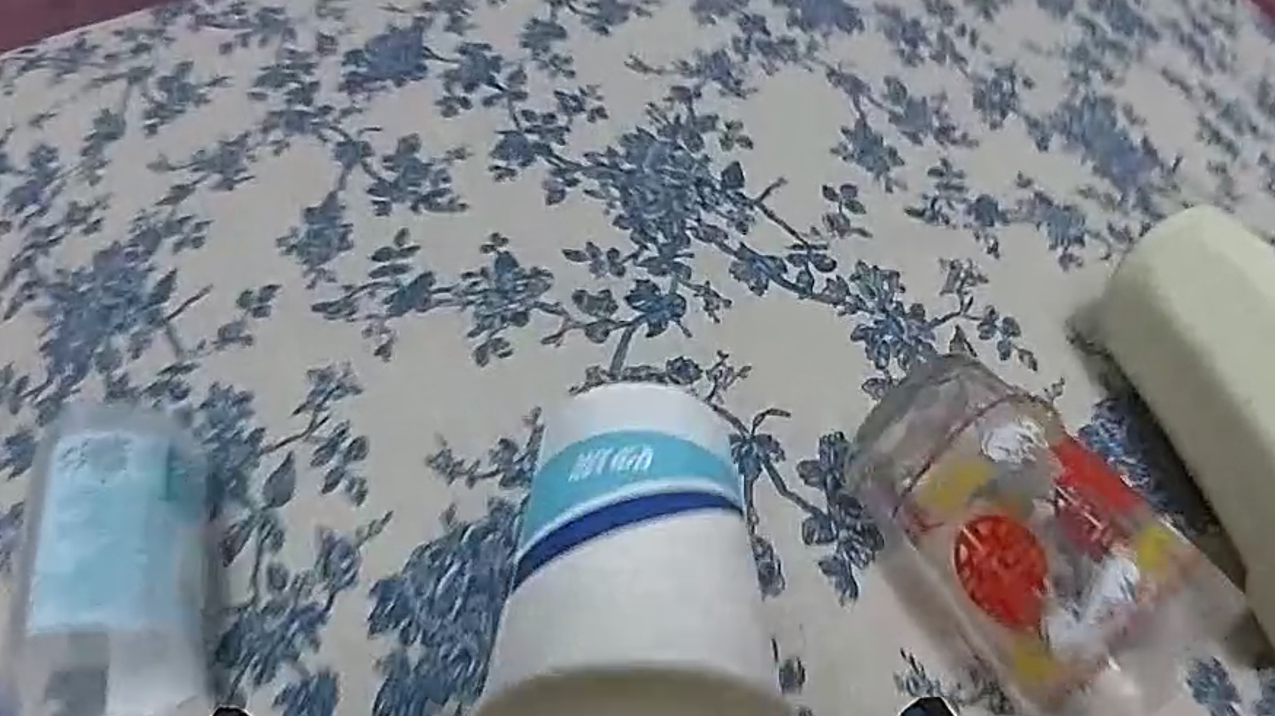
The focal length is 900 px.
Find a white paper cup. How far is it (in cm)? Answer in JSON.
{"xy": [628, 678], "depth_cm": 17.6}
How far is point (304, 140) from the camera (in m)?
0.374
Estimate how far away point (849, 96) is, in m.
0.381
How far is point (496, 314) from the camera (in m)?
0.305
